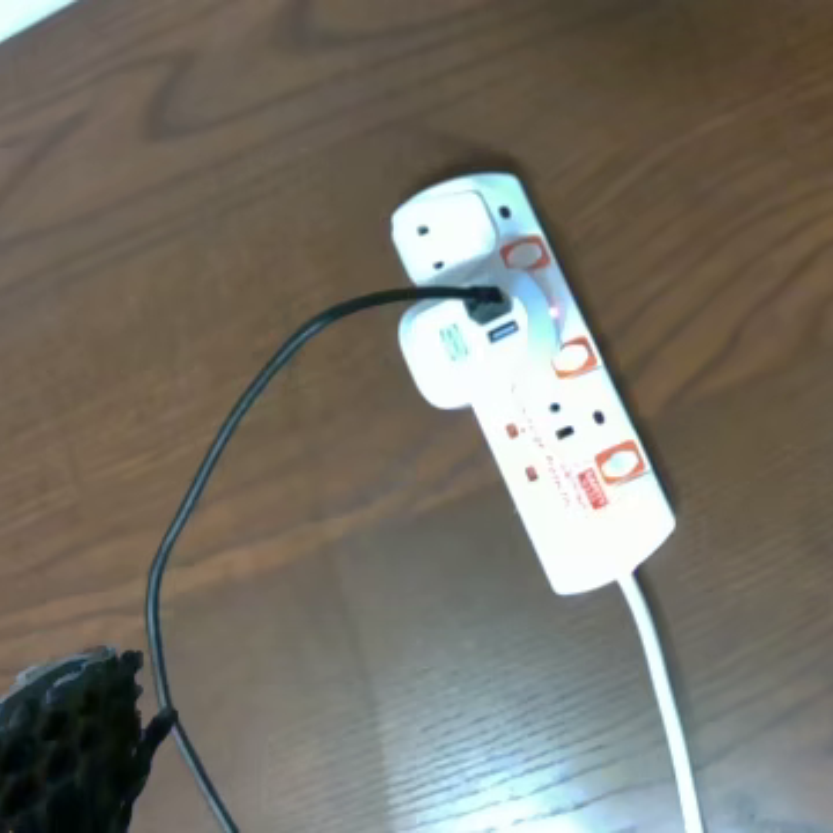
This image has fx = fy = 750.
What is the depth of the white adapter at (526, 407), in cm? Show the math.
Physical size ~ 20.8 cm
Edges: (426, 189), (607, 582)
Size in the image = sqrt((607 - 426)**2 + (582 - 189)**2) = 433 px
Depth = focal length * physical size / size in the image = 750 * 20.8 / 433 = 36.0 cm
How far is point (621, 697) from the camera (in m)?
0.367
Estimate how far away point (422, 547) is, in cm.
38.6
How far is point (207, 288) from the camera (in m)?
0.412
